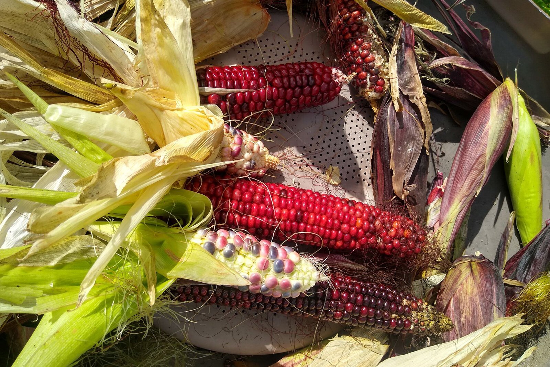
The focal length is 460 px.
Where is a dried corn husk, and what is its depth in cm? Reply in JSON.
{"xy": [403, 132], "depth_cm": 32.2}
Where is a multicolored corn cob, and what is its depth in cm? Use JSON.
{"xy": [335, 305], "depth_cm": 29.5}
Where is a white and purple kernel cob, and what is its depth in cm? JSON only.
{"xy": [261, 262], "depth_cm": 26.5}
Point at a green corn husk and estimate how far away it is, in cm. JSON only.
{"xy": [526, 176], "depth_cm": 35.5}
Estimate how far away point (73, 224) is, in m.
0.216
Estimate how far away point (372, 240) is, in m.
0.295
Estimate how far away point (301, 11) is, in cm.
34.8
